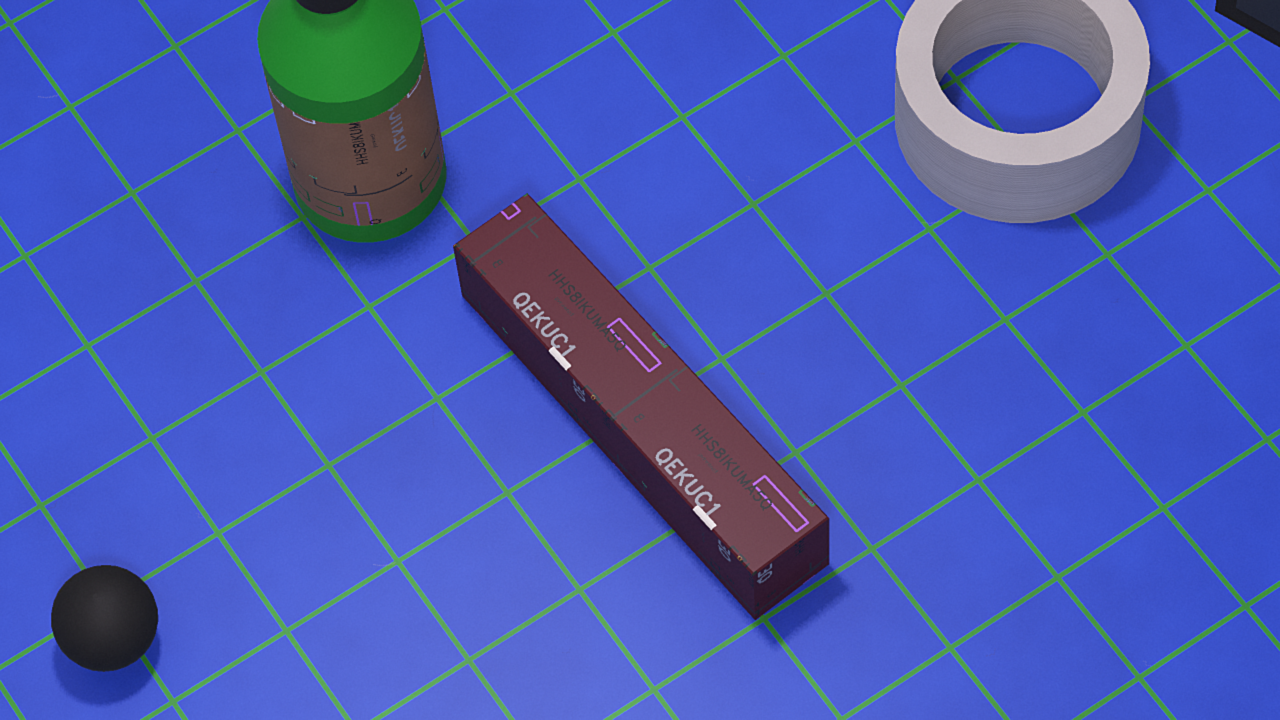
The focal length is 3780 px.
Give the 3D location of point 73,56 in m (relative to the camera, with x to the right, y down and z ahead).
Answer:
(-0.250, -0.134, 1.668)

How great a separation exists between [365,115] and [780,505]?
0.757ft

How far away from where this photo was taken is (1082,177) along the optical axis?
62.35 inches

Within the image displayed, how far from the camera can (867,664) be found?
151.5 cm

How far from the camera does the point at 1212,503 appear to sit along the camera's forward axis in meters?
1.541

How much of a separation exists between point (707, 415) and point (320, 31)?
0.218 m

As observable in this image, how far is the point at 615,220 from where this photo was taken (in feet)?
5.302

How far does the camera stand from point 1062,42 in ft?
5.373

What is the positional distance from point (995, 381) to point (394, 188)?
264 millimetres

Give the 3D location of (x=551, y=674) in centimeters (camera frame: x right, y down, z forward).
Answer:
(-3.6, 12.6, 151.9)

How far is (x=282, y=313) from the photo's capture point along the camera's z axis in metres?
1.602

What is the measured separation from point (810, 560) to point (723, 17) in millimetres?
275

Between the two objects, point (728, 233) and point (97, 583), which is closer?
point (97, 583)

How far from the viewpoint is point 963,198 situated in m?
1.601

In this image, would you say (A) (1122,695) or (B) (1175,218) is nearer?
(A) (1122,695)

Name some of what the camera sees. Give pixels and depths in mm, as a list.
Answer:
- ball [104, 618]: 1495 mm

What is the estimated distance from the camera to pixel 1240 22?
4.900 feet
